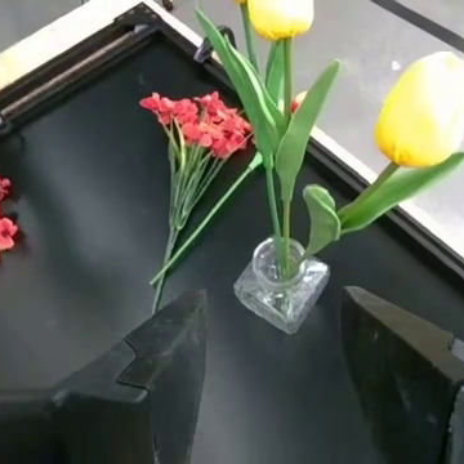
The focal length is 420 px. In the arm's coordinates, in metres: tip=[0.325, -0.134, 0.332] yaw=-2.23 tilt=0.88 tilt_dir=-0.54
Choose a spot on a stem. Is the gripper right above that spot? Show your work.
Stem: pixel (224, 199)
Spot straight below the gripper: (300, 421)
Gap right in the picture ≈ -0.078 m
Gap up in the picture ≈ 0.254 m
Picture right, in the arm's axes = (cos(yaw), sin(yaw)) = (cos(-2.23), sin(-2.23)) = (-0.612, -0.790)
Picture up, in the arm's axes = (-sin(yaw), cos(yaw)) = (0.790, -0.612)
Move = gap right · picture right + gap up · picture up = -0.078 · (-0.612, -0.790) + 0.254 · (0.790, -0.612) = (0.248, -0.094) m
Target = tip + move = (0.325, -0.134) + (0.248, -0.094) = (0.573, -0.228) m
Length of the move = √(0.248² + (-0.094)²) = 0.265 m
Lined up (within 0.02 m)? 0.265 ≥ 0.02, so no
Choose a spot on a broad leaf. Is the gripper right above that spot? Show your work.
Broad leaf: pixel (410, 181)
Spot straight below the gripper: (300, 421)
Gap right in the picture ≈ 0.065 m
Gap up in the picture ≈ 0.089 m
Picture right, in the arm's axes = (cos(yaw), sin(yaw)) = (cos(-2.23), sin(-2.23)) = (-0.612, -0.790)
Picture up, in the arm's axes = (-sin(yaw), cos(yaw)) = (0.790, -0.612)
Move = gap right · picture right + gap up · picture up = 0.065 · (-0.612, -0.790) + 0.089 · (0.790, -0.612) = (0.031, -0.106) m
Target = tip + move = (0.325, -0.134) + (0.031, -0.106) = (0.356, -0.240) m
Length of the move = √(0.031² + (-0.106)²) = 0.110 m
Lined up (within 0.02 m)? 0.110 ≥ 0.02, so no
